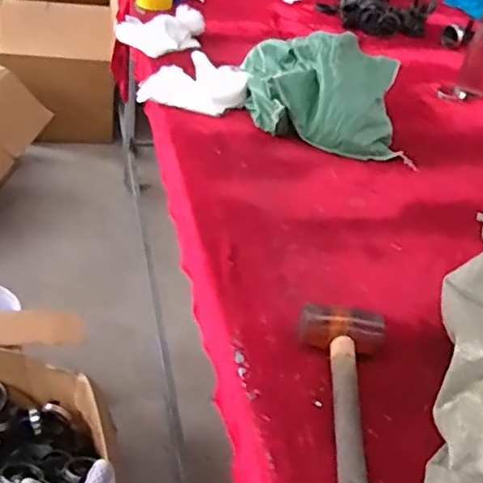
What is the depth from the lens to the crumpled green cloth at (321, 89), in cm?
122.0
